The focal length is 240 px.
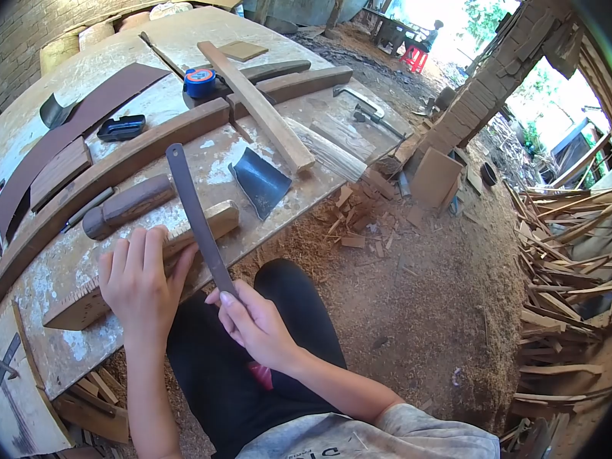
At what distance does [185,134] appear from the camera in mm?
344

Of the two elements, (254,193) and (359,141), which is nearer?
(254,193)

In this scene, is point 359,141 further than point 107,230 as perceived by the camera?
Yes

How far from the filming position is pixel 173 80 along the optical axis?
429 millimetres

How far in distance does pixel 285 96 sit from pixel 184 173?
1.098 ft

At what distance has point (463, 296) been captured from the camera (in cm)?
129.9

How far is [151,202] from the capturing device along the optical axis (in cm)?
28.6

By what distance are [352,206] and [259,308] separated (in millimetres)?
1112

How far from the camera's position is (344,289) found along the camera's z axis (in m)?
1.129

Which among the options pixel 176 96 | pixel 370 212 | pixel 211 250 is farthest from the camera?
pixel 370 212

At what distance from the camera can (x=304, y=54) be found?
61.7 cm

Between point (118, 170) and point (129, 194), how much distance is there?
2.72 inches

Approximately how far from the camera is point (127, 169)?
11.65 inches

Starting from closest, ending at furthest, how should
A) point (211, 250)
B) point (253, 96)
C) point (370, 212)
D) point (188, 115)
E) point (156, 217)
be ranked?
point (211, 250), point (156, 217), point (188, 115), point (253, 96), point (370, 212)

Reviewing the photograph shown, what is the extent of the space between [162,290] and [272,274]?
312 mm

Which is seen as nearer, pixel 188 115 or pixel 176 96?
pixel 188 115

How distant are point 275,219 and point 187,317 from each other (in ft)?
0.944

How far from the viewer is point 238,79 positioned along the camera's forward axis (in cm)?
37.9

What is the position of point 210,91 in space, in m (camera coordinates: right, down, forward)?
(-0.177, -0.261, 0.361)

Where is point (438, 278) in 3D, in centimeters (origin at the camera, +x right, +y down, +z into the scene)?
(84.0, 30.4, 129.5)

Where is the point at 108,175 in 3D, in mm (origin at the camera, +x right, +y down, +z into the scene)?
(-310, -87, 268)

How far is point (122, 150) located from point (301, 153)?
0.965 ft

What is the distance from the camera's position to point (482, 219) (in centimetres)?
167.8
